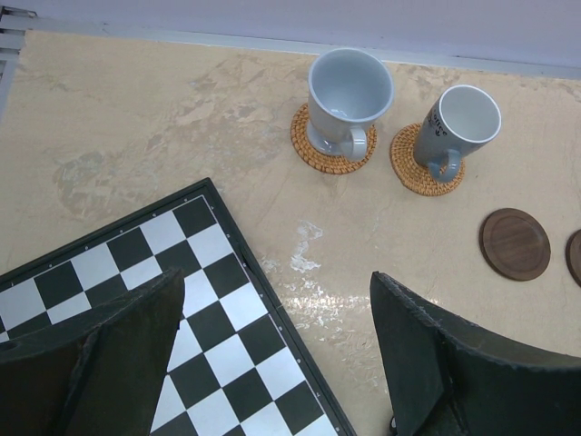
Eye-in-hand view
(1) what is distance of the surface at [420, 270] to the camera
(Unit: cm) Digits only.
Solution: 40.5
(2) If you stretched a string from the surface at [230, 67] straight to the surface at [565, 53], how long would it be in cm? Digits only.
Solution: 49.0
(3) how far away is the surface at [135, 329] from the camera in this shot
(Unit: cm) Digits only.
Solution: 10.0
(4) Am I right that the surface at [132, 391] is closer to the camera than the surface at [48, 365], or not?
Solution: No
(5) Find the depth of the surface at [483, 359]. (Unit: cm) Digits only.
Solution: 6.3
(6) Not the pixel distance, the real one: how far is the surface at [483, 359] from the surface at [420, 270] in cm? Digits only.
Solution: 36.1
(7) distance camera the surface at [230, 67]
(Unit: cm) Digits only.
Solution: 45.4
